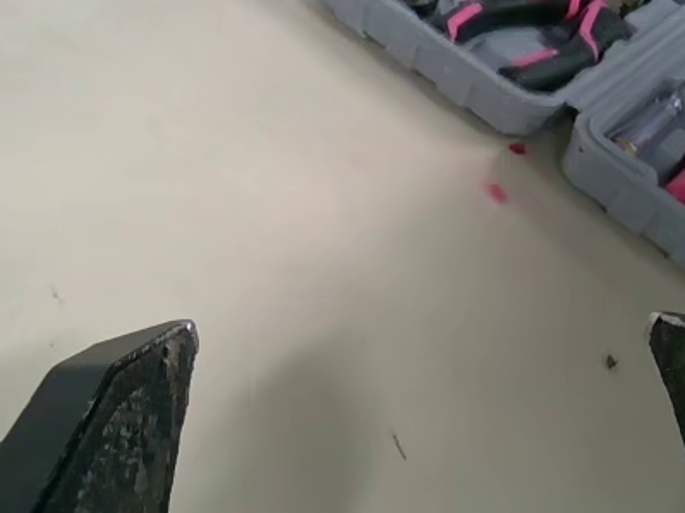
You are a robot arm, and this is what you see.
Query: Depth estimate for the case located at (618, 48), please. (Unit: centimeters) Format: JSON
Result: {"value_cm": 26.8}
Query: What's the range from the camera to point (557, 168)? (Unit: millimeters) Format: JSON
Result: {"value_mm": 251}
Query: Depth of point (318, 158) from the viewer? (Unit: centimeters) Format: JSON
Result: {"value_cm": 22.4}
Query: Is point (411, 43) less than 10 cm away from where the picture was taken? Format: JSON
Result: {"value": false}
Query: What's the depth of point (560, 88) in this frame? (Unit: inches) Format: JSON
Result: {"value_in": 9.5}
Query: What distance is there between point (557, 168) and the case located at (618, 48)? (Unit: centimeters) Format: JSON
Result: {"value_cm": 6.1}
